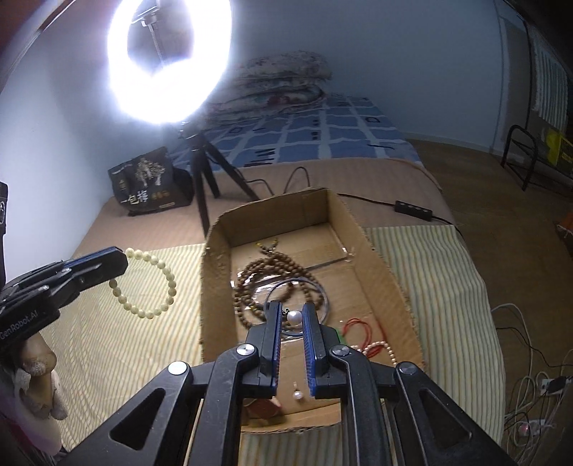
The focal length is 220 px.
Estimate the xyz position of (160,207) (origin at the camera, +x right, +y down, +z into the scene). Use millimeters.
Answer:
(-308, -100, 461)

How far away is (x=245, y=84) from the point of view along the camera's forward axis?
0.815 meters

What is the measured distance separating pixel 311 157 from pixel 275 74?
60.0cm

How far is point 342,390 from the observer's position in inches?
2.56

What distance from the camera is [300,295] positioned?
0.840 ft

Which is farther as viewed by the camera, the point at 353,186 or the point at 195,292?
the point at 353,186

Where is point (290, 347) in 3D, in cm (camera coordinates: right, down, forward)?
(0.3, 10.2, 21.3)

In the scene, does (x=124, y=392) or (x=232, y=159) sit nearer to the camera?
(x=124, y=392)

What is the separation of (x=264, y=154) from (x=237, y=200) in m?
0.246

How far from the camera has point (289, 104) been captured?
0.888 meters

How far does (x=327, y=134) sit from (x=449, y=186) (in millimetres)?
767

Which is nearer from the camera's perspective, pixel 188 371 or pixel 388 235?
pixel 188 371

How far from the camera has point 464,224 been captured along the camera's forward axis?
28.55 inches

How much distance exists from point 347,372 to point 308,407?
0.146 m

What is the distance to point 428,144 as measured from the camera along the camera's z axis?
123.9cm

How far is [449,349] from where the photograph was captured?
0.175 meters

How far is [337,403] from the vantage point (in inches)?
6.54

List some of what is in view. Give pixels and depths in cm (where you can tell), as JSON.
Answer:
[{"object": "coiled brown bead strand", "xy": [265, 272]}, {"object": "thin dark hoop", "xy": [322, 291]}, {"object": "box", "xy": [215, 287], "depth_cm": 23.9}, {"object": "pinkish bead strand", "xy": [380, 350]}, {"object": "red cord", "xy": [362, 332]}]
